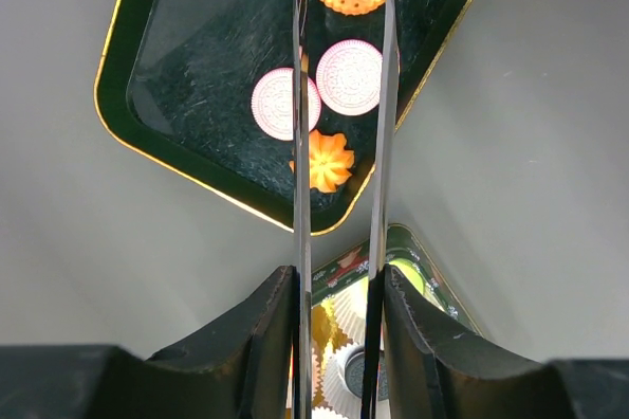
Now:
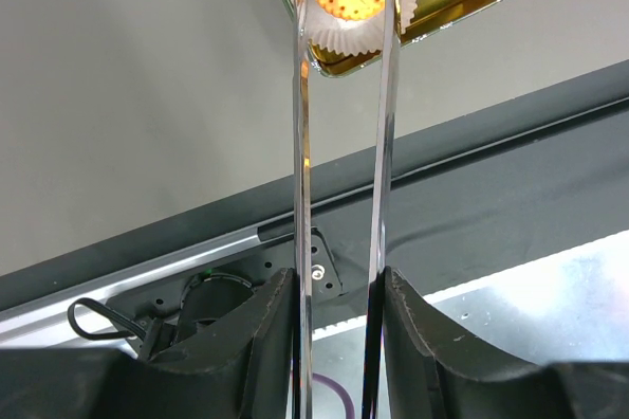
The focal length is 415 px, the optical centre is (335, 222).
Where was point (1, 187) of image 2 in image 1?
out of view
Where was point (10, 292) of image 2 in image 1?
out of view
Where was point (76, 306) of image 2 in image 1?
out of view
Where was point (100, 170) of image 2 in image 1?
out of view
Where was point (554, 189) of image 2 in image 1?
out of view
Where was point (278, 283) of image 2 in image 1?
on the gripper
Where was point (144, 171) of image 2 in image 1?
out of view
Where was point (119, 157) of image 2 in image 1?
out of view
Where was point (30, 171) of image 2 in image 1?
out of view
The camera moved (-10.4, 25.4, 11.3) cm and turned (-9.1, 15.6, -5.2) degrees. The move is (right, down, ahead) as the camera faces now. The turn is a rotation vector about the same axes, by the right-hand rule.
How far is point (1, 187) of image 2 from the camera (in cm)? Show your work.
Match in image 1: out of view, so can't triangulate
Depth by eye ≈ 30.1 cm
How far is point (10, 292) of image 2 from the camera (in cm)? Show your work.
Match in image 1: out of view, so can't triangulate
Depth by eye ≈ 35.1 cm
